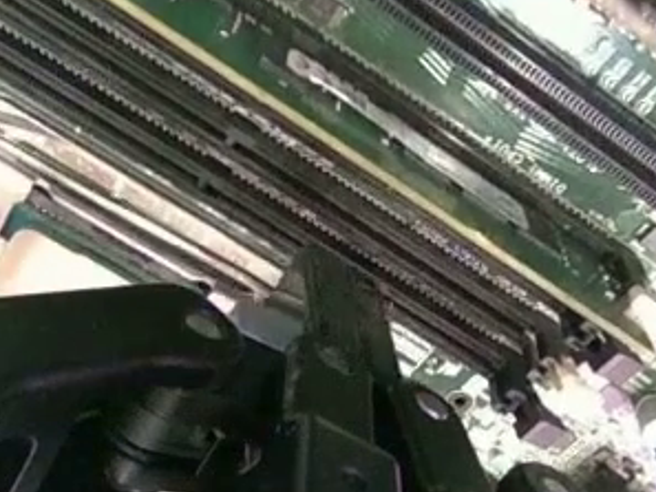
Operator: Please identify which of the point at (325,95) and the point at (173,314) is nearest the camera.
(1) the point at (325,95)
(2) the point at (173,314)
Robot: 2
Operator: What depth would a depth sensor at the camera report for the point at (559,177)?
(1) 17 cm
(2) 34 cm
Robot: 1
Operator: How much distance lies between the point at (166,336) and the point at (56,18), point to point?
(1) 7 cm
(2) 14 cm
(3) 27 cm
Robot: 1
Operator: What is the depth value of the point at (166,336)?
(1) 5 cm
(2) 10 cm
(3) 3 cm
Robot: 2
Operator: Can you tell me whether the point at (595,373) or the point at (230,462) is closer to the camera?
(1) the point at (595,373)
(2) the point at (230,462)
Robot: 2
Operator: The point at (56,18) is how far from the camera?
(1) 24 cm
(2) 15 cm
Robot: 2
